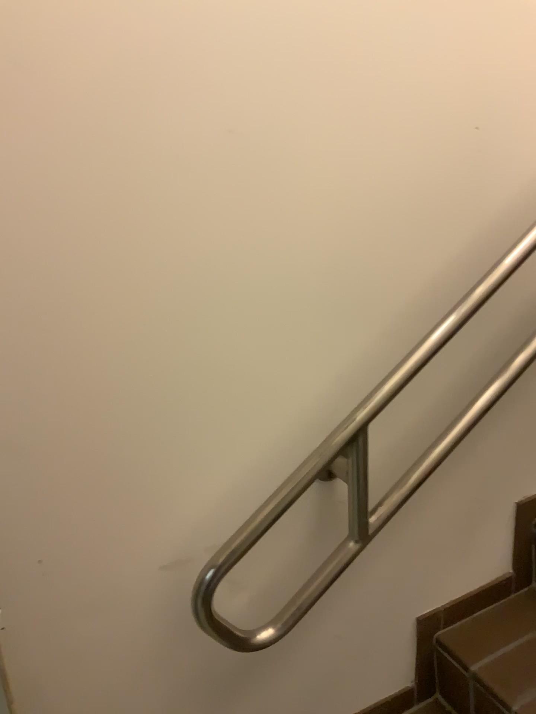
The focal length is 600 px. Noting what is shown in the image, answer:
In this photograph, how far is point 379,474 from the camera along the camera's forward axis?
3.60 ft

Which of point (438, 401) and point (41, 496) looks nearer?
point (41, 496)

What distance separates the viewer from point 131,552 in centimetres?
90

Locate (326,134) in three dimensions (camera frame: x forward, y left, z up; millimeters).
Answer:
(876, -88, 316)

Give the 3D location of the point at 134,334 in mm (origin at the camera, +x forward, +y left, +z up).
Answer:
(816, 181, 20)

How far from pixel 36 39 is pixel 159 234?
260 mm

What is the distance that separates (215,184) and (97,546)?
21.4 inches

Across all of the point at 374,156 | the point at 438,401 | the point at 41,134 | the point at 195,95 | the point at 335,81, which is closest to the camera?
the point at 41,134

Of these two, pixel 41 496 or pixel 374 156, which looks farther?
pixel 374 156

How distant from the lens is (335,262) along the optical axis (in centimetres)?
94

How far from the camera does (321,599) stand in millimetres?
1104

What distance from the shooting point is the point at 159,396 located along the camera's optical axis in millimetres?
856

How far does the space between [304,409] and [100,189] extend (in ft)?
1.54

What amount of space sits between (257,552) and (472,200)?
0.71 metres

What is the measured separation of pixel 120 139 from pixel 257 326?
12.7 inches

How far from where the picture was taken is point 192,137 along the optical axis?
786 millimetres

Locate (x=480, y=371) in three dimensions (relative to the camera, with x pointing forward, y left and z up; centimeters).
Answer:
(115, -41, -4)

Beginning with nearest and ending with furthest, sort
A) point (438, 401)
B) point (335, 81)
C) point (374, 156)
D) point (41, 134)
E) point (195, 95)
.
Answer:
point (41, 134)
point (195, 95)
point (335, 81)
point (374, 156)
point (438, 401)

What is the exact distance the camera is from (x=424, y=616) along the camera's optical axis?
4.13 feet

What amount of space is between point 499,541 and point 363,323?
26.2 inches

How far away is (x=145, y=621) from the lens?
3.08ft

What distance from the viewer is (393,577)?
1185 millimetres

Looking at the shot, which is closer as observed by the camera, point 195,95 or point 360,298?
point 195,95
